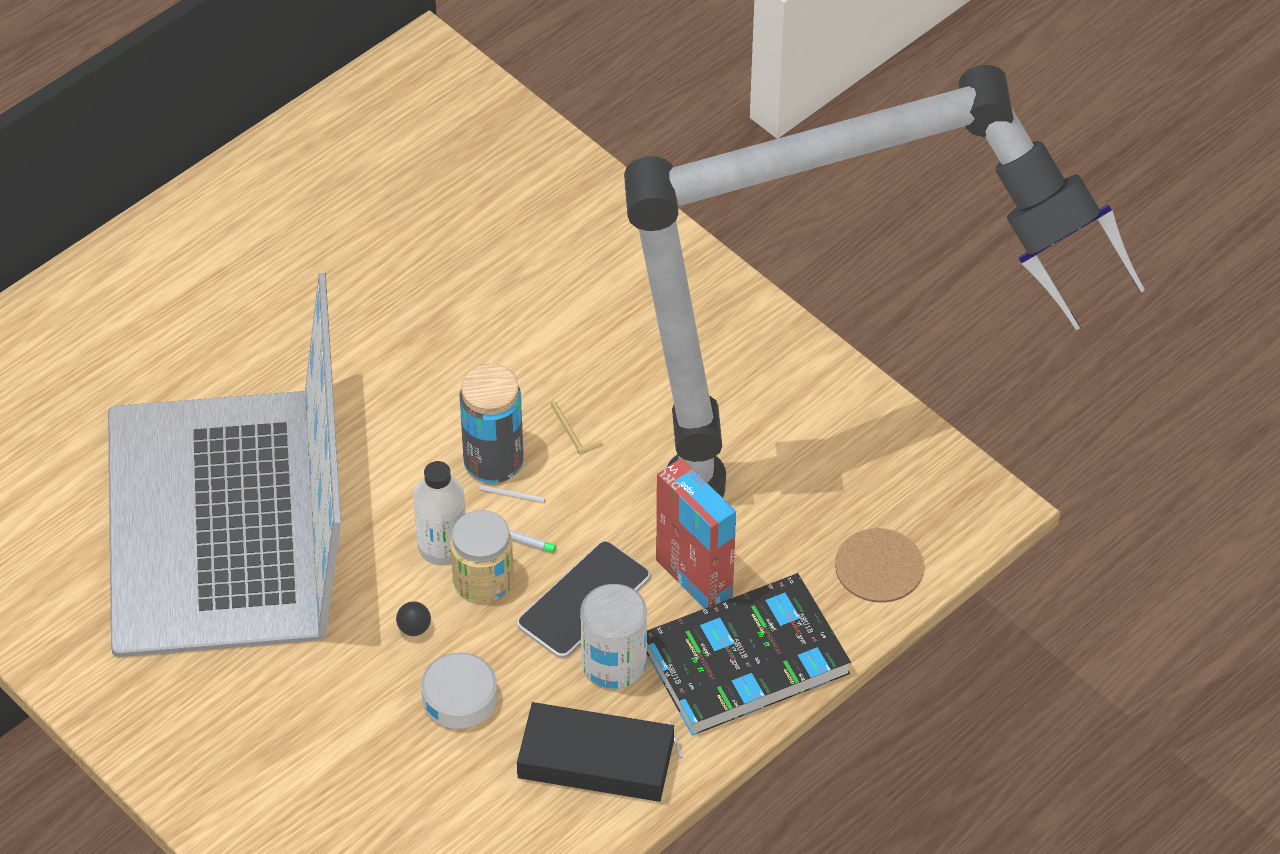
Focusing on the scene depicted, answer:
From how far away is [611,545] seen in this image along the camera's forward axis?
4091mm

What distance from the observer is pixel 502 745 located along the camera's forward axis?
393.3 centimetres

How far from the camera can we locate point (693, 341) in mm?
3908

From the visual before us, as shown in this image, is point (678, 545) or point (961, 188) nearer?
point (678, 545)

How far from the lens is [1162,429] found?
208.06 inches

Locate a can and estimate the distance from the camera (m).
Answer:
[614,636], 3.894 m

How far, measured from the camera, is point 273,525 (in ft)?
13.46

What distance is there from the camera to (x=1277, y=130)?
5653 millimetres

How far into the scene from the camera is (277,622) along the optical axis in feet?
13.19

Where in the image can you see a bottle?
(437, 512)

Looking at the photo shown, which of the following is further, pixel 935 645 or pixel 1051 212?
pixel 935 645

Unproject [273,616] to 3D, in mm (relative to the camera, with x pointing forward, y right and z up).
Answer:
(4024, -420, -217)

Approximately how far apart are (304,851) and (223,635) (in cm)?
29.7

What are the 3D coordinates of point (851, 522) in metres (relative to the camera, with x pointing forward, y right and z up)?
(4.122, 0.248, -0.112)

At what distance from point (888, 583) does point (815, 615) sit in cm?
10.7

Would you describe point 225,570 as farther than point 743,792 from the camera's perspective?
No

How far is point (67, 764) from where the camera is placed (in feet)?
16.15

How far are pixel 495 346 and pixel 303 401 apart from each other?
0.25m

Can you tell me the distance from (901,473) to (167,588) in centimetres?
87.3
